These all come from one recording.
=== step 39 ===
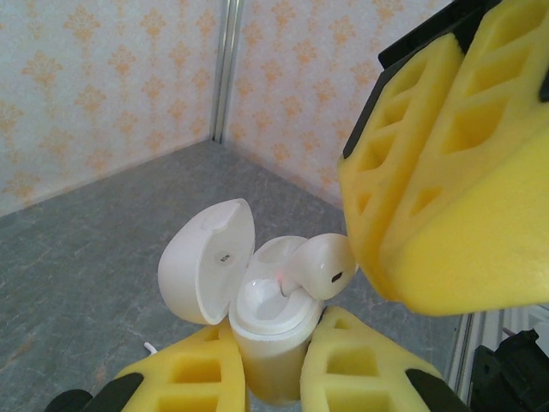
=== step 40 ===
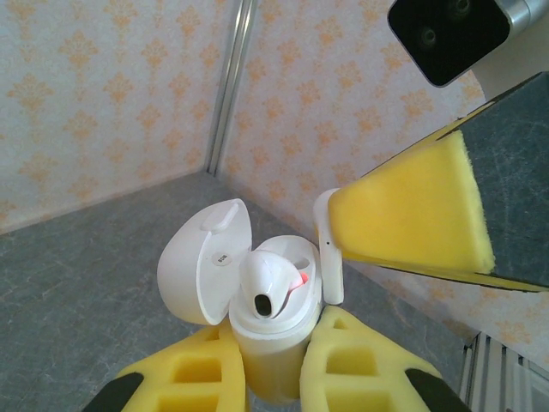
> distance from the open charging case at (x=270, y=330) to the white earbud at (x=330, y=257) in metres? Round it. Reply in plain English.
My estimate is 0.03 meters.
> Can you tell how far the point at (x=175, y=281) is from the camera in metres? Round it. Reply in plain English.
Roughly 0.08 meters.
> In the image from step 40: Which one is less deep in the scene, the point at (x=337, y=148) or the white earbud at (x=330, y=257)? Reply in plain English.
That's the white earbud at (x=330, y=257).
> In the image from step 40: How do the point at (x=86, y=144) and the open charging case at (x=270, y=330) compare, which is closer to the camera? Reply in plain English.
The nearer one is the open charging case at (x=270, y=330).
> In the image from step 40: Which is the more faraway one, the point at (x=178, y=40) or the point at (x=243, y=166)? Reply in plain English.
The point at (x=243, y=166) is further.
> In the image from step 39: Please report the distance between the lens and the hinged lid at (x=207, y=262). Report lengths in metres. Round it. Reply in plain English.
Around 0.08 meters.
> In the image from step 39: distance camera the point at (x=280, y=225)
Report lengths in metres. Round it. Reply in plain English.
0.69 meters.
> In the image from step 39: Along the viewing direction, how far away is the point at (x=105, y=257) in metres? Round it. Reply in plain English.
Estimated at 0.54 meters.
